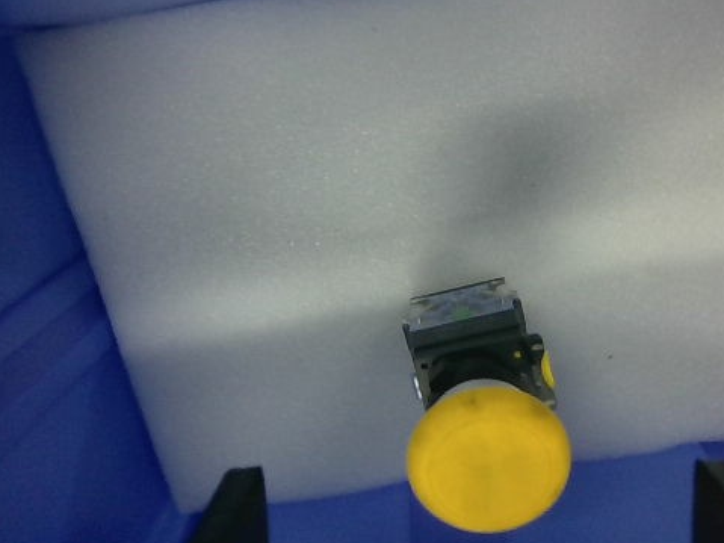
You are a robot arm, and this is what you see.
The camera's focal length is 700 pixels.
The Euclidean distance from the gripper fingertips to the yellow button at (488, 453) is 2 cm.
